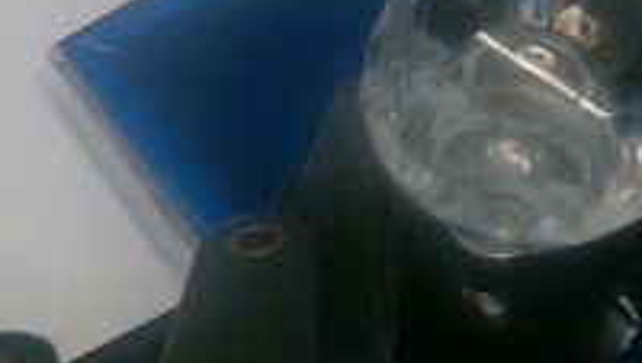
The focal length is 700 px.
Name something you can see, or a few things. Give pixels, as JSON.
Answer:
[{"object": "clear faceted knob", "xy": [531, 94]}, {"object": "clear case", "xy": [203, 69]}]

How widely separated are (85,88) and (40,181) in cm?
2.3

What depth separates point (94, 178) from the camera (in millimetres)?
155

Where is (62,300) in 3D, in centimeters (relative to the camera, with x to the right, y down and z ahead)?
(-4.8, 2.2, 14.6)

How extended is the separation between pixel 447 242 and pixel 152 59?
0.086 m

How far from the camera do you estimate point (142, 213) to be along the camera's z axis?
5.93 inches

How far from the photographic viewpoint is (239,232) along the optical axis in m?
0.078

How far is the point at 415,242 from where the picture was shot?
0.283 ft

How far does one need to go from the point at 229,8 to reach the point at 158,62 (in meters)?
0.018

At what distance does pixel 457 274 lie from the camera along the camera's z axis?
87 millimetres

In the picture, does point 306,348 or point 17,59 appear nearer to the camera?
point 306,348

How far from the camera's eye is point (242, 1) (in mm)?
151

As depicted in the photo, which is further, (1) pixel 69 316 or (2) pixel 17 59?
(2) pixel 17 59

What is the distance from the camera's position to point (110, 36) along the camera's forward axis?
15.0cm

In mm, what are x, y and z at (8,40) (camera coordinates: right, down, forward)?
(-70, -33, 171)

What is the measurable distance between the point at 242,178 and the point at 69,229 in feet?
0.131

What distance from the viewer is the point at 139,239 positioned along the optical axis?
14.9 centimetres
